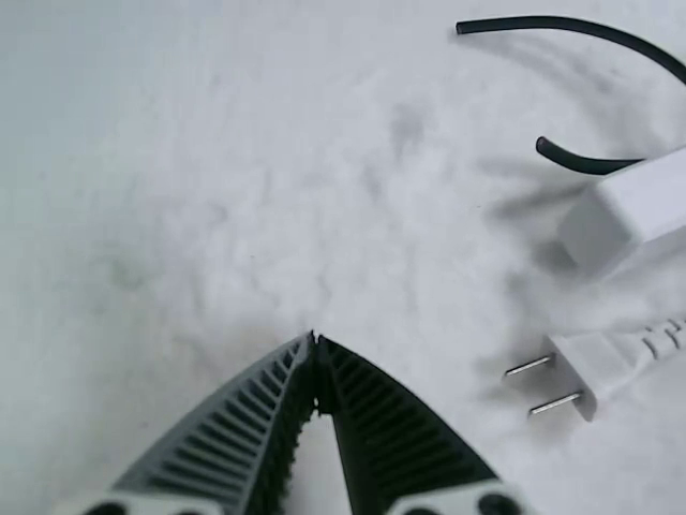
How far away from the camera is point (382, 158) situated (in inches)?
5.95

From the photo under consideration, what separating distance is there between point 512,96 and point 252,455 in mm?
127

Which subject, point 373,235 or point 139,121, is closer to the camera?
point 373,235

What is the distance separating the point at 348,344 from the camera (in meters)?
0.14

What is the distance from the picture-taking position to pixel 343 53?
0.535 feet

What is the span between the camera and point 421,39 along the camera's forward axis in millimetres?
160

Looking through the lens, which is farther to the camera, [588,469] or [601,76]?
[601,76]

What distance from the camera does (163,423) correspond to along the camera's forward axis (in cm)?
13.9

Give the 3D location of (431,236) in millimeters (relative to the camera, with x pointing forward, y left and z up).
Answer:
(143, -28, 5)

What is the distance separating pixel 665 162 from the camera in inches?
4.41

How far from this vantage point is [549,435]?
127mm

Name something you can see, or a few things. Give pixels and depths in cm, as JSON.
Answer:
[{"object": "loose white two-prong plug", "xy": [579, 376], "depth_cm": 11.9}, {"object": "single white socket block", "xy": [631, 208], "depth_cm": 11.1}]

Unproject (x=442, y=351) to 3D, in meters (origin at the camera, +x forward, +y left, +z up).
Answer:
(0.134, -0.030, -0.027)

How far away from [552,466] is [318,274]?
0.08m

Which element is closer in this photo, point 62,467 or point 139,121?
point 62,467

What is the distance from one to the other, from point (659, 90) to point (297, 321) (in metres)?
0.13

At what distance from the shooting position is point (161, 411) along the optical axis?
0.14m

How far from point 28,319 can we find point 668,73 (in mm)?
211
